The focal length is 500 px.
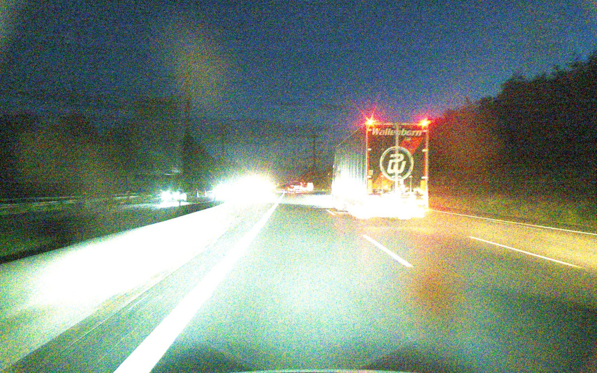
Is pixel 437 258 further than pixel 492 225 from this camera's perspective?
No

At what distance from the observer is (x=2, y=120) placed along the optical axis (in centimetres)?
6283

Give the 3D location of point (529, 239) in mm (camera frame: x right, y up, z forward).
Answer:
(7073, -1679, 15684)

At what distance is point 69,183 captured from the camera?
57.1 metres

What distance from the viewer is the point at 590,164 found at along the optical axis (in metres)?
31.2

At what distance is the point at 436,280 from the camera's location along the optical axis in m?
8.46

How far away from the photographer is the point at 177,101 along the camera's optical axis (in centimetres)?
1389

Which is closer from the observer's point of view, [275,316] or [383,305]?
[275,316]

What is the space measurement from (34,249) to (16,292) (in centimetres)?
94

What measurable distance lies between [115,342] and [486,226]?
18306 millimetres

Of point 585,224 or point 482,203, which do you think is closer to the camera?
point 585,224

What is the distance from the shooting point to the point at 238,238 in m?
14.8

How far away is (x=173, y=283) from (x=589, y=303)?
606 cm

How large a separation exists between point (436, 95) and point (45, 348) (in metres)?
16.8

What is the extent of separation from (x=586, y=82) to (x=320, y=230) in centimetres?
2822

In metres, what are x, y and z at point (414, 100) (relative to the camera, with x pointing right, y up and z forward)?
(4.23, 3.02, 19.13)

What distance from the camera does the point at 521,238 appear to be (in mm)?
16597

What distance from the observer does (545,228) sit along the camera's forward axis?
20.1m

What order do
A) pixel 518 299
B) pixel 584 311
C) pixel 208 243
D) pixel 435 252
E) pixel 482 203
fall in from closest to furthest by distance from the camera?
pixel 584 311 < pixel 518 299 < pixel 435 252 < pixel 208 243 < pixel 482 203

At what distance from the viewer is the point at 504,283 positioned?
27.4ft

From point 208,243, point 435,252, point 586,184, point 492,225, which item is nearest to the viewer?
point 435,252

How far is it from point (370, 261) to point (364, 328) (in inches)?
198

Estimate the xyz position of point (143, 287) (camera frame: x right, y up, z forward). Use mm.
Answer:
(-2406, -1494, 7544)
